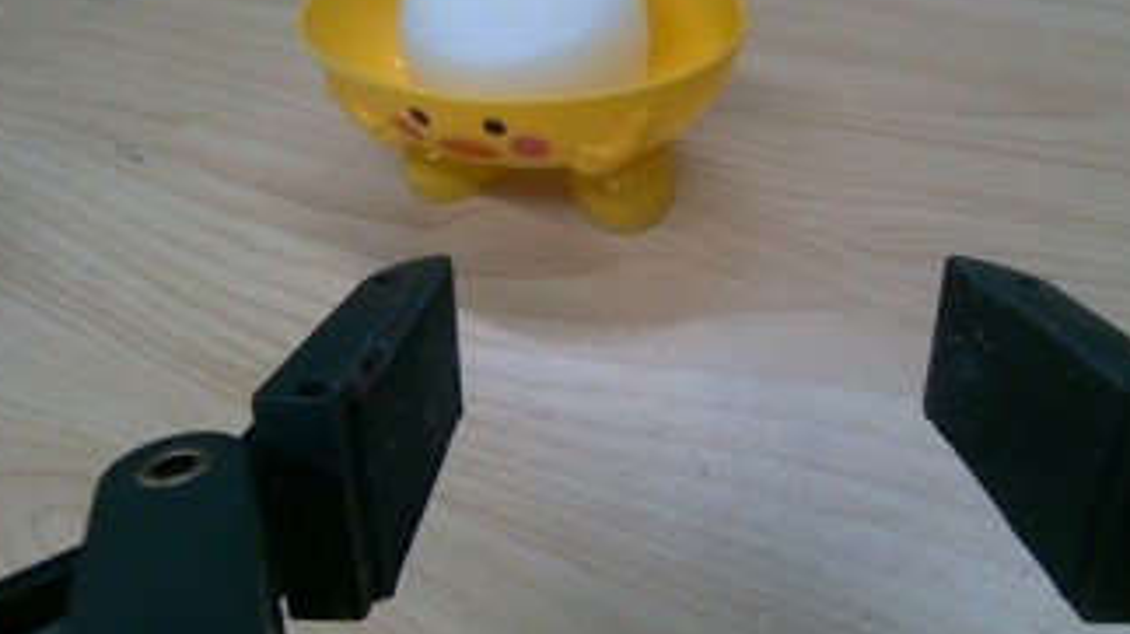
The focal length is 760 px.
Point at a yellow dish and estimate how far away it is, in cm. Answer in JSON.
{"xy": [530, 124], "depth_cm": 18.2}
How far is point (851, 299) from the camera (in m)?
0.201
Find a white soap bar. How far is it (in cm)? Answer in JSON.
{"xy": [526, 8], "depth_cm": 18.6}
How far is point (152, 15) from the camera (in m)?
0.333
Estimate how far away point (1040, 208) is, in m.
0.211
